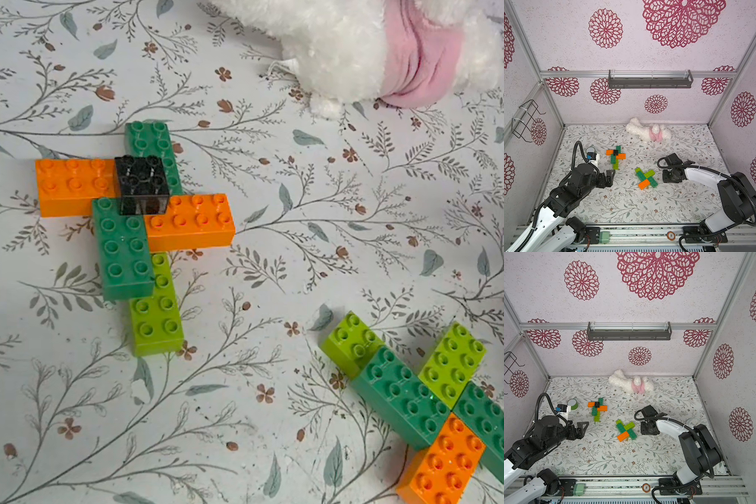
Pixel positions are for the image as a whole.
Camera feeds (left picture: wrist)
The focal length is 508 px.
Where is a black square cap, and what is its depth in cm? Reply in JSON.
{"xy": [138, 182], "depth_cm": 33.6}
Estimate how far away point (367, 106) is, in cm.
53.6
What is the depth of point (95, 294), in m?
0.35
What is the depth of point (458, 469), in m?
0.34
